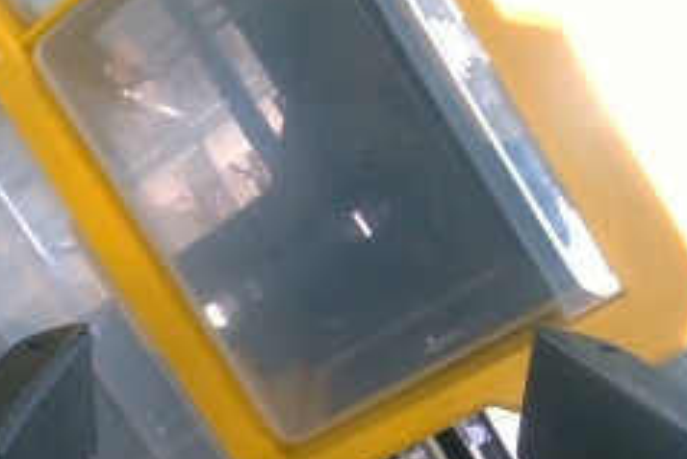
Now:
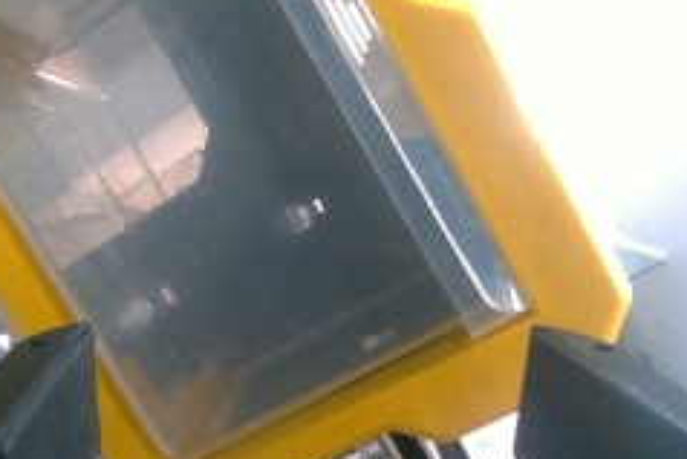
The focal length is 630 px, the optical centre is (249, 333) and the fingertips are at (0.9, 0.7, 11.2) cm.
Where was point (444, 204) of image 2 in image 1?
[542, 199]
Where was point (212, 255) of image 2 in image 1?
[289, 255]
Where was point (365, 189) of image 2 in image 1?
[455, 190]
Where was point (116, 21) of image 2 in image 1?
[193, 54]
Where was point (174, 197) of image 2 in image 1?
[247, 206]
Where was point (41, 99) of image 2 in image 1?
[143, 120]
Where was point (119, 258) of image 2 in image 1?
[205, 259]
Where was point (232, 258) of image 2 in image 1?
[312, 257]
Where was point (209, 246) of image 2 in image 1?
[285, 249]
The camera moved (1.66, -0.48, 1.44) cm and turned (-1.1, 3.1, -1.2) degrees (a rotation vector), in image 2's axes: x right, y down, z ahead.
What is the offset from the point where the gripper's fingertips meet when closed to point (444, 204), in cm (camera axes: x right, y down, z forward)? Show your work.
Match in image 1: (542, 199)
Lens distortion: small
Corrected for the turn = (542, 199) rotated by (1.1, -3.1, 1.2) degrees = (505, 195)
Disparity in x = 505 − 444 = 61 px
Pixels from centre = 505 − 249 = 256 px
Depth = (focal length × move right − pixels from centre × move ahead) ÷ disparity = (630 × 1.66 − 256 × 1.44) ÷ 61 = (1045.8 − 368.64) ÷ 61 = 677.16 ÷ 61 = 11.1 cm
Right of the camera = (x − centre x) × depth ÷ focal length = (444 − 249) × 11.1 ÷ 630 = 3.4 cm
Down from the camera = (y − centre y) × depth ÷ focal length = (204 − 333) × 11.1 ÷ 630 = -2.3 cm
Offset = (right, down, depth) − fingertips = (3.4, -2.3, 11.1) − (0.9, 0.7, 11.2) = (2.5, -3.0, -0.1) cm
Would closing now pinch that exact spot? no
